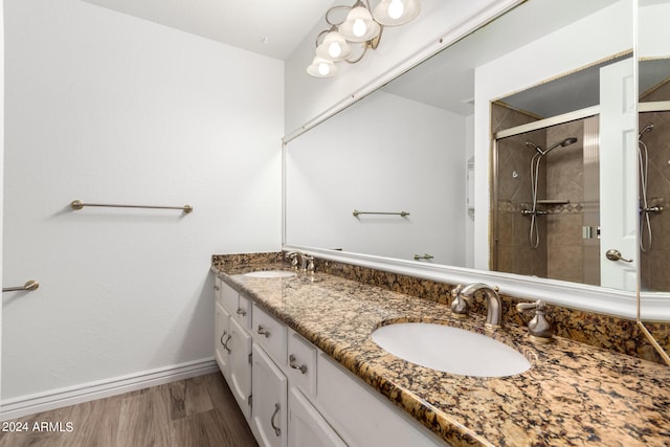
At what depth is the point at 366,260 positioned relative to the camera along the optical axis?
1.53 metres

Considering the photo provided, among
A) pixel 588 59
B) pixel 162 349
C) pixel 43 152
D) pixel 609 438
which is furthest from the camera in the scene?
pixel 162 349

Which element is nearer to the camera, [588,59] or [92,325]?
[588,59]

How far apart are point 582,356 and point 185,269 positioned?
208cm

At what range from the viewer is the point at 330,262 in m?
1.81

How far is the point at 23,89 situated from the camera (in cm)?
162

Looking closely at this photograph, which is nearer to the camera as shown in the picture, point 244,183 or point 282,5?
point 282,5

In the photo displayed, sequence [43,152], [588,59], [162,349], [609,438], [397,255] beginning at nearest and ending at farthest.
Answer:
1. [609,438]
2. [588,59]
3. [397,255]
4. [43,152]
5. [162,349]

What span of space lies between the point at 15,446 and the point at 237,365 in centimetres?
104

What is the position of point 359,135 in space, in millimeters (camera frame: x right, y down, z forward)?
(136, -486, 1665)

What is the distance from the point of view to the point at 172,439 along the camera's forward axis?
146cm

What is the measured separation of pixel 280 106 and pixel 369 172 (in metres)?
1.18

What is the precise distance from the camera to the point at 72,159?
173 centimetres

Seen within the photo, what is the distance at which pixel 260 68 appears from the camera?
7.52ft

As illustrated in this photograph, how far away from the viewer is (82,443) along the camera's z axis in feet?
4.69

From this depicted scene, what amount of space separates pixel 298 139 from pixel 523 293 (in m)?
1.76

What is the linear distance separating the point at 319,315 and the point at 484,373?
472 millimetres

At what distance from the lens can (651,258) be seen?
23.3 inches

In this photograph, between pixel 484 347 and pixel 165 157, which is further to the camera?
pixel 165 157

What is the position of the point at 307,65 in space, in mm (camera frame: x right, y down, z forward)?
(-187, -1065, 2027)

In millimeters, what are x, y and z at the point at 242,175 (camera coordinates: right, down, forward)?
(-685, -356, 2227)

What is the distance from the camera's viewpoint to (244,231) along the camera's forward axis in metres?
2.24

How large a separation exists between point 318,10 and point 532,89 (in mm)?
1478
